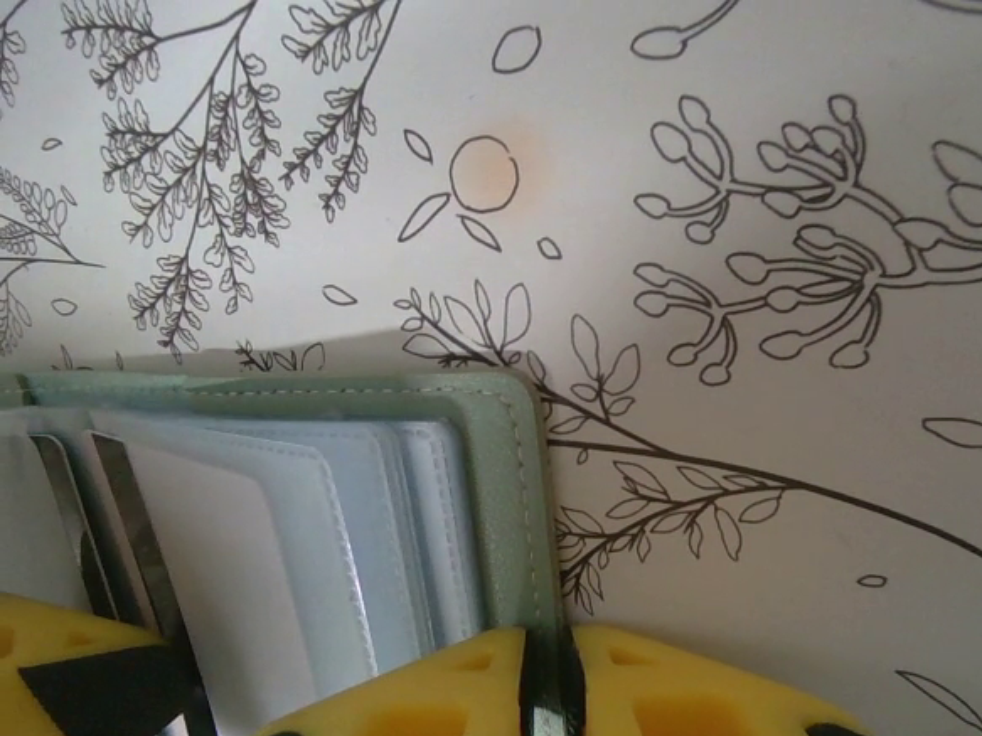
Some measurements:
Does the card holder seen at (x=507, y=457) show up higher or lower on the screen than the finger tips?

higher

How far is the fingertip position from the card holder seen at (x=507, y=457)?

3.1 centimeters

